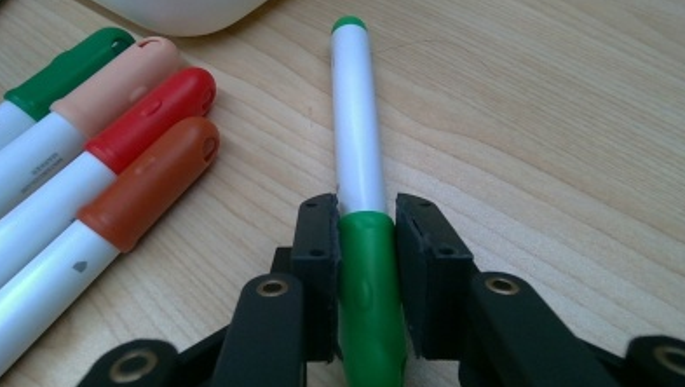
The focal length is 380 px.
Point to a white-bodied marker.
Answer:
[356,121]

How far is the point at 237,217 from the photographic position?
119 millimetres

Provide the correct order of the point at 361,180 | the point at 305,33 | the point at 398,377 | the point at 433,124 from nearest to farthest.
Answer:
the point at 398,377 → the point at 361,180 → the point at 433,124 → the point at 305,33

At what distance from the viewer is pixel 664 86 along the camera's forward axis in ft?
0.494

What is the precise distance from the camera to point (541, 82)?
15.1cm

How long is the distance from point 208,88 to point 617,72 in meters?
0.159

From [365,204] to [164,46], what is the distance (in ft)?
0.330

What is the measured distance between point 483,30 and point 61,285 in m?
0.178

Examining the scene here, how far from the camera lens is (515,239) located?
117 mm

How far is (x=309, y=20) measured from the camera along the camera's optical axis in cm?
16.8

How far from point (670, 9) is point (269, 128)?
187 mm

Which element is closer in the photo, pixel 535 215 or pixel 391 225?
pixel 391 225

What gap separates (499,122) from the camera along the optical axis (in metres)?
0.140

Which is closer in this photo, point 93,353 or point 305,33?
point 93,353

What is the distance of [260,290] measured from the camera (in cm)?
6.6

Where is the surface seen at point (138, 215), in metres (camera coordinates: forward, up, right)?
(0.106, -0.006, -0.058)

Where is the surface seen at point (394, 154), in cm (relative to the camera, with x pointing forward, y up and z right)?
(13.3, 1.4, 1.8)

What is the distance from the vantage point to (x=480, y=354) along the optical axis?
66mm
